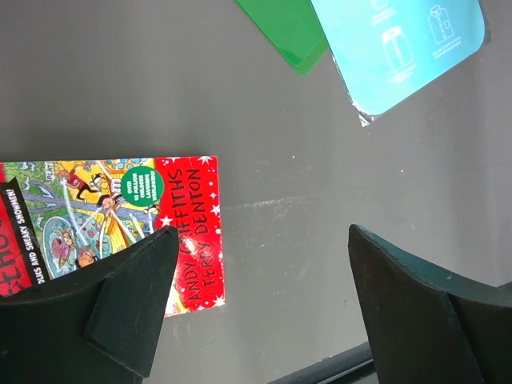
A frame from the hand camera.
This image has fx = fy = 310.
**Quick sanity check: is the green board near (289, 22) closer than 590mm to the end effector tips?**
Yes

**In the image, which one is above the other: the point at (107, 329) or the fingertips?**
The fingertips

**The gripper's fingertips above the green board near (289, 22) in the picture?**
No

